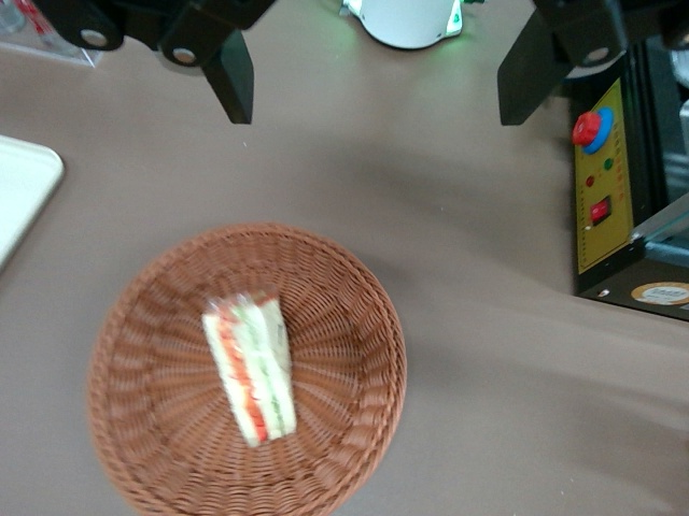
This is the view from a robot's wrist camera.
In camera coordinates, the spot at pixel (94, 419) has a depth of 362 mm.
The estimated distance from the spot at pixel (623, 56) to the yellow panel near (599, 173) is 157 mm.
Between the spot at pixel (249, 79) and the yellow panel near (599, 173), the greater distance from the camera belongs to the yellow panel near (599, 173).
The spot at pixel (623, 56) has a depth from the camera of 514 mm.
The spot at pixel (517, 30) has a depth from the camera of 687 mm.
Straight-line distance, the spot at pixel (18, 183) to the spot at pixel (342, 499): 512 mm.
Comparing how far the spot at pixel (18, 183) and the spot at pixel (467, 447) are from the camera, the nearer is the spot at pixel (467, 447).
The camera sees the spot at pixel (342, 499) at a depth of 348 mm.
